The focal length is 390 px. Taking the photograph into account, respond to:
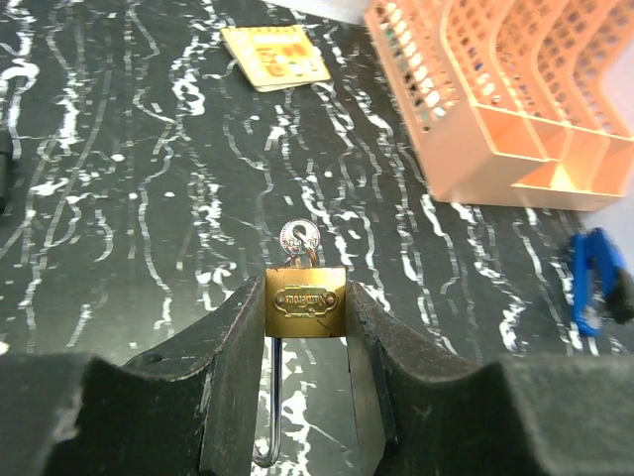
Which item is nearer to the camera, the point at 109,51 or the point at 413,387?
the point at 413,387

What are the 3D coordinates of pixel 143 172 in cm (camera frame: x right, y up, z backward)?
(-13.1, 5.4, -30.4)

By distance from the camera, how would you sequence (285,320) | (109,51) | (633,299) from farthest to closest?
(633,299)
(109,51)
(285,320)

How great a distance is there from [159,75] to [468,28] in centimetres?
38.7

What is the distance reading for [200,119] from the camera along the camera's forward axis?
351 mm

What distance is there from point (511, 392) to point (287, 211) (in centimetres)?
31.7

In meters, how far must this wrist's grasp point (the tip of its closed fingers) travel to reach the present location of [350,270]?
0.20

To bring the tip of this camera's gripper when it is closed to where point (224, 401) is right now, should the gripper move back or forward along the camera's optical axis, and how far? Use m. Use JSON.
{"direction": "back", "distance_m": 0.070}

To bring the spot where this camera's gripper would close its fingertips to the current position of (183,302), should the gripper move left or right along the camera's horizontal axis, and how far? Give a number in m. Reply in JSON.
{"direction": "left", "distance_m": 0.087}

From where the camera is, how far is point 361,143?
428 millimetres

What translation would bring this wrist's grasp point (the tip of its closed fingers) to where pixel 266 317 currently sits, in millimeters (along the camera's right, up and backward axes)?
(-14, -9, 7)

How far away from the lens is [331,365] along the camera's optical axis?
29.7 centimetres

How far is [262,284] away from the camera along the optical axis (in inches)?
5.49

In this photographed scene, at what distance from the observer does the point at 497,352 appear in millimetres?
373

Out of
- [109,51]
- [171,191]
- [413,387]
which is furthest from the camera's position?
[109,51]

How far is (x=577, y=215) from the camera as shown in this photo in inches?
21.86

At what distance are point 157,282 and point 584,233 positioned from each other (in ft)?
1.86

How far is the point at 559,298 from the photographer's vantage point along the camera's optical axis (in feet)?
1.48

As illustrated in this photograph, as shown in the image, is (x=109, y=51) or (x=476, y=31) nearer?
(x=109, y=51)

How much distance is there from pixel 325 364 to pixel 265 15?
40.7 cm

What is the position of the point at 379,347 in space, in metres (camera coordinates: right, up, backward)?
(0.015, -0.023, -0.084)

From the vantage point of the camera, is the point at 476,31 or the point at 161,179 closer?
the point at 161,179

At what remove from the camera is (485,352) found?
1.206 feet

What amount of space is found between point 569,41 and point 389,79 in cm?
26.7

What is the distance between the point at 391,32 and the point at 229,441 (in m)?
0.54

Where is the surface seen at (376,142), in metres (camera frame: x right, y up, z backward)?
(0.076, 0.111, -0.441)

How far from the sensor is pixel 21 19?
12.63 inches
